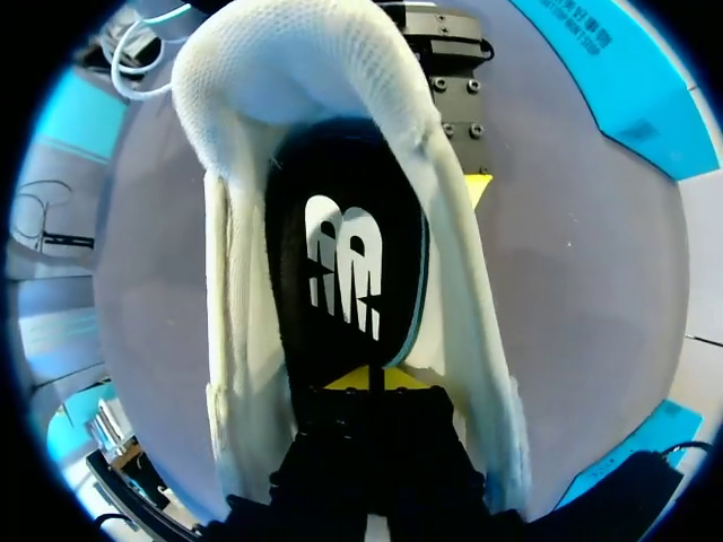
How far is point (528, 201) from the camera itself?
130mm

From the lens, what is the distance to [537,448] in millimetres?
137

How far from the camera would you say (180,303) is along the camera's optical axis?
0.139 m

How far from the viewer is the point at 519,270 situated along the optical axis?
132mm

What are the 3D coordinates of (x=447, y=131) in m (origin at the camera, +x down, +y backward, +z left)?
(-0.055, -0.075, -0.026)

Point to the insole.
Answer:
(338, 272)

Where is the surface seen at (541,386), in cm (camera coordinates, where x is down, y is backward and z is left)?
(8.3, -13.5, -12.4)

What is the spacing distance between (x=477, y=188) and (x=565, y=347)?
14.4 centimetres

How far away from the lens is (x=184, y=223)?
0.137 meters

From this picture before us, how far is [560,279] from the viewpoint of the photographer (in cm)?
13.1

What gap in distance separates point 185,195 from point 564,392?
0.348 metres

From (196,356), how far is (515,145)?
0.287m

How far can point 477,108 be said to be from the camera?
0.232ft

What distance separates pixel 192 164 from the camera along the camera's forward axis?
0.444 feet

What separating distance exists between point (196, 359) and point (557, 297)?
275 millimetres
